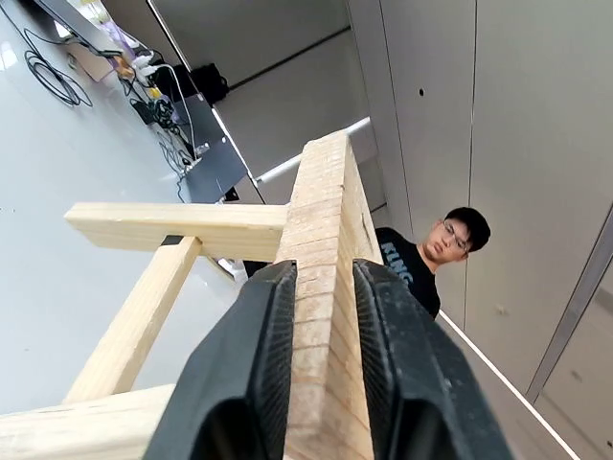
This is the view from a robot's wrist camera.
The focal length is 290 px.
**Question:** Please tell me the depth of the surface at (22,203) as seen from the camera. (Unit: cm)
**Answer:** 31.1 centimetres

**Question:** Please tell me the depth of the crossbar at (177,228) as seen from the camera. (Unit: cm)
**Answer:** 18.1 centimetres

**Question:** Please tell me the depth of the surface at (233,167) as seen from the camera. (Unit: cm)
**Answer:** 97.8 centimetres

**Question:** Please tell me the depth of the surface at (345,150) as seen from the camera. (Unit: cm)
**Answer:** 15.8 centimetres

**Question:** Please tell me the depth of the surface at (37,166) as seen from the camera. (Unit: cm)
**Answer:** 36.6 centimetres

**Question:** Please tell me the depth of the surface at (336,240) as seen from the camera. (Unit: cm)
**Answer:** 11.6 centimetres

